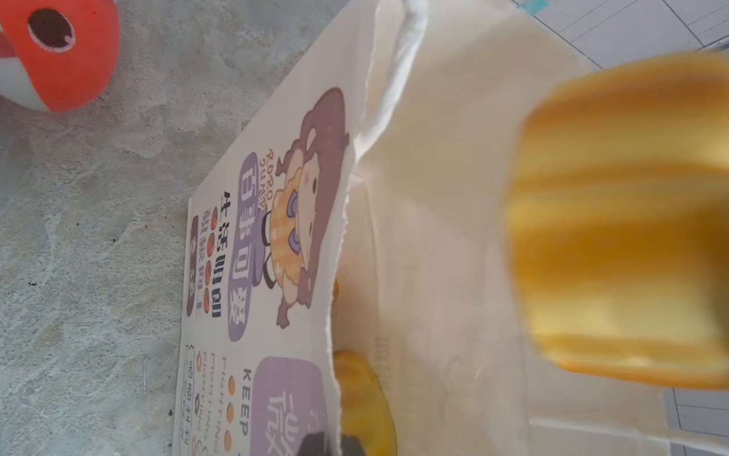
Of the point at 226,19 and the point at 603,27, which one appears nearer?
the point at 226,19

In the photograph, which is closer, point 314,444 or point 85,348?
point 314,444

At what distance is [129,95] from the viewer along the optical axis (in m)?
0.309

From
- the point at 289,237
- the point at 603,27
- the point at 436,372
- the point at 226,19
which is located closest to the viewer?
the point at 289,237

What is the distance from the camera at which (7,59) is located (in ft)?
0.677

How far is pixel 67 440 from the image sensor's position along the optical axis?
0.246 m

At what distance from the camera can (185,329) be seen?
28.0cm

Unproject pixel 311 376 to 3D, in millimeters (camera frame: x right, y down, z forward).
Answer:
(-15, 37, 101)

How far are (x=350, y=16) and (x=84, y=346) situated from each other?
281 mm

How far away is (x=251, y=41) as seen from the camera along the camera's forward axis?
15.41 inches

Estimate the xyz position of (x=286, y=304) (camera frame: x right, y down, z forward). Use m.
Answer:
(-0.026, 0.023, 0.123)

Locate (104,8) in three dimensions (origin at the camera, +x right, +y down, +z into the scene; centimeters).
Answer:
(-17.4, -13.6, 23.8)

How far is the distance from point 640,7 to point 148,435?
86.0 centimetres

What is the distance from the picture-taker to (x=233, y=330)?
0.173 metres

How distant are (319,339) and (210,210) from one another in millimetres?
180

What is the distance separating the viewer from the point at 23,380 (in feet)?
0.777

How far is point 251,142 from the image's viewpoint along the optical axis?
0.603 ft

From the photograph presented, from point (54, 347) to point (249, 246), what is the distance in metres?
0.197

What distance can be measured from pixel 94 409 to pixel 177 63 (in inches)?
10.84

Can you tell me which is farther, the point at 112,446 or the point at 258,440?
the point at 112,446

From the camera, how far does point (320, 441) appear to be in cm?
8.4

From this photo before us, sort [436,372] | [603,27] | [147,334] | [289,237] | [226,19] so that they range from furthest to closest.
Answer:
1. [603,27]
2. [226,19]
3. [147,334]
4. [436,372]
5. [289,237]

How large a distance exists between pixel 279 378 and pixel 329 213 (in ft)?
0.177
